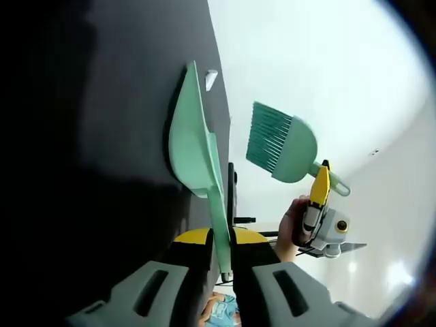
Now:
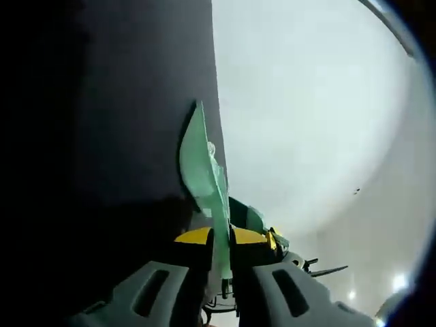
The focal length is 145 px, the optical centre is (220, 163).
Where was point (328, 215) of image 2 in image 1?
[342, 171]
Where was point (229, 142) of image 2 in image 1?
[230, 62]
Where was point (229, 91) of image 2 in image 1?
out of view
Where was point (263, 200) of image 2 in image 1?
hidden
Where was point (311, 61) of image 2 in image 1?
out of view
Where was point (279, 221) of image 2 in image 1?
hidden
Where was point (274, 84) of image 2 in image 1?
out of view
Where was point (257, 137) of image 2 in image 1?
[270, 56]
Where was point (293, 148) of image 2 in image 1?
[319, 78]
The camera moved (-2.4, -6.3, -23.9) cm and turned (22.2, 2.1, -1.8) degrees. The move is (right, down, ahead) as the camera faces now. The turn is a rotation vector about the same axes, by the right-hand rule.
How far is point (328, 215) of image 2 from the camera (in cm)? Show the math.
Same point in image 1: (342, 171)
Lens distortion: too large to triangulate
Depth by eye ≈ 146.2 cm
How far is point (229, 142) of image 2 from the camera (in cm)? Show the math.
Same point in image 1: (230, 62)
Lens distortion: too large to triangulate
Depth by eye ≈ 77.5 cm
